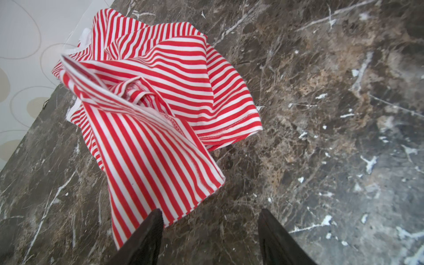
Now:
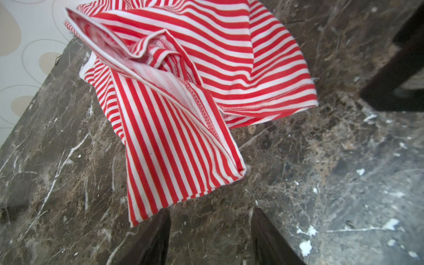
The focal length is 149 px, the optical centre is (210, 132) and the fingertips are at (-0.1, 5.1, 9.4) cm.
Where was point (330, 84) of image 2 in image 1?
[272, 111]
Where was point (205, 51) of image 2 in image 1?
[174, 93]
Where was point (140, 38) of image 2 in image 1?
[118, 83]
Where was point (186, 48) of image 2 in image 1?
[158, 91]
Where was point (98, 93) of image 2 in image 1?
[84, 132]
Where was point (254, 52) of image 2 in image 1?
[213, 90]
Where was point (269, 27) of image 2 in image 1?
[222, 69]
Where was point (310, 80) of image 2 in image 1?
[255, 109]
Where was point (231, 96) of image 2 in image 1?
[198, 127]
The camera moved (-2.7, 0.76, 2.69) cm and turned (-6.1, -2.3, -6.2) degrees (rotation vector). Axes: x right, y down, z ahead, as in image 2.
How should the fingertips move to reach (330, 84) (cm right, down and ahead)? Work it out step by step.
Match in image 1: (272, 111)
Lens distortion: small
Without the rotation = (272, 111) rotated by (6.1, 2.3, 6.2) degrees = (283, 101)
Parallax in x = 283 - 330 = -47 px
Pixels from centre = 283 - 210 = 73 px
Depth = (focal length * move right - pixels from centre * move ahead) / parallax = (149 * (-2.7) - 73 * 2.69) / (-47) = (-402.3 - 196.37) / (-47) = -598.67 / (-47) = 12.7 cm
Right of the camera ≈ 10.3 cm
Down from the camera ≈ -3.8 cm
Offset = (right, down, depth) - fingertips = (10.3, -3.8, 12.7) - (-0.1, 5.1, 9.4) = (10.4, -8.9, 3.3) cm
Is that point where the fingertips would close? no
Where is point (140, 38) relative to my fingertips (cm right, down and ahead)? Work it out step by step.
Match in image 1: (118, 83)
Lens distortion: small, but non-square pixels can throw off triangulation
Depth by eye ≈ 12.8 cm
Right of the camera ≈ -6.0 cm
Down from the camera ≈ -7.6 cm
Offset = (right, down, depth) - fingertips = (-6.0, -7.6, 12.8) - (-0.1, 5.1, 9.4) = (-5.9, -12.7, 3.4) cm
Is that point where the fingertips would close? no
